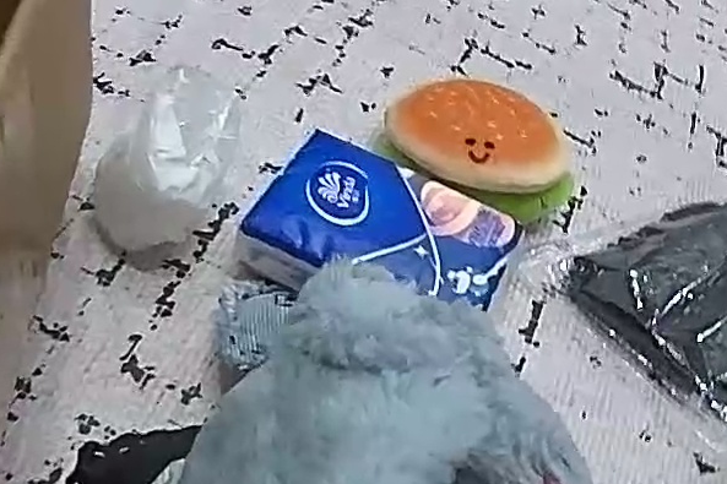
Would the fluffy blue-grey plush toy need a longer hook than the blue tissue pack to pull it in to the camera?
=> no
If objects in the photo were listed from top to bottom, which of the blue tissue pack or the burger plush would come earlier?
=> the burger plush
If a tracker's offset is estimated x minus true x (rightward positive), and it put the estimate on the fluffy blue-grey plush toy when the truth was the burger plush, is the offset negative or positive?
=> negative
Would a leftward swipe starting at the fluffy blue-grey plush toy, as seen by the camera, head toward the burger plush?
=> no
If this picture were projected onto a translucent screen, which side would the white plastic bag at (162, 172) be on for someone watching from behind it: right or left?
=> right
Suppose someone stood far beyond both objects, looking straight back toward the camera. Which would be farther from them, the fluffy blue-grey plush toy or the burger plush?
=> the fluffy blue-grey plush toy
